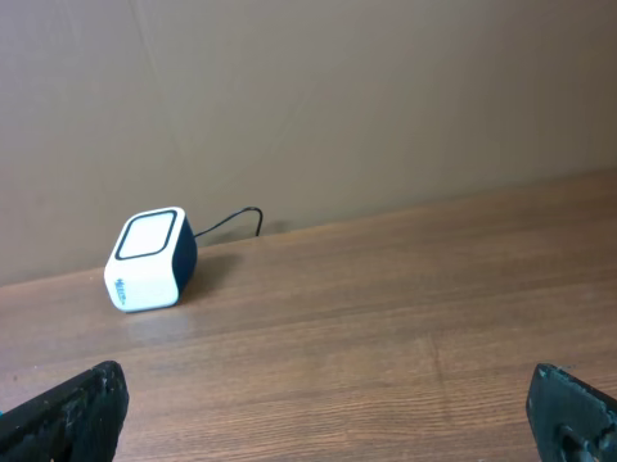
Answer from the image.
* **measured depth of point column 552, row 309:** 14 inches
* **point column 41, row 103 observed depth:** 23 inches
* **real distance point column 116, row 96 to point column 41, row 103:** 4 inches
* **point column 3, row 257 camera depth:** 27 inches
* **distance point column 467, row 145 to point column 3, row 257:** 30 inches
